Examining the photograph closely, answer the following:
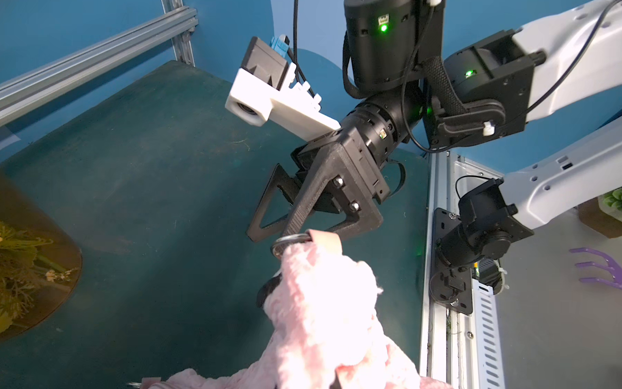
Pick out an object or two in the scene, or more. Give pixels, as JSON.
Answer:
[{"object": "bag", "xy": [325, 315]}, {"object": "metal ring", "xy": [290, 240]}]

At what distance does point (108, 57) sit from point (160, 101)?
0.322ft

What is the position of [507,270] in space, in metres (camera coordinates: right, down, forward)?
(0.372, 0.134, 0.428)

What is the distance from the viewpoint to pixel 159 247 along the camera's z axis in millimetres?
340

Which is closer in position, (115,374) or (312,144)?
(312,144)

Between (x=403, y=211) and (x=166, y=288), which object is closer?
(x=166, y=288)

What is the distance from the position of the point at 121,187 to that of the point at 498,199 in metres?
0.571

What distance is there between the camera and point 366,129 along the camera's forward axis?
7.98 inches

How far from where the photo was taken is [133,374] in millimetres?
249

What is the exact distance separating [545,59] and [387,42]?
0.407 ft

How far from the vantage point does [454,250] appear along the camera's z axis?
1.219 feet

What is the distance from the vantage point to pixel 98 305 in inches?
11.13

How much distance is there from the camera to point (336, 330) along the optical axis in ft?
0.241

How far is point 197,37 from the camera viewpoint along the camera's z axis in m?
0.632

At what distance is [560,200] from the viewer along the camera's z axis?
0.271 meters

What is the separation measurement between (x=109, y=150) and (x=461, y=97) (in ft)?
1.757

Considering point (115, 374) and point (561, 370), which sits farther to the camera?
point (561, 370)

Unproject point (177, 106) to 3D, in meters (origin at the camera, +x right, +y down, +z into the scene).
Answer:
(-0.292, -0.177, 0.528)
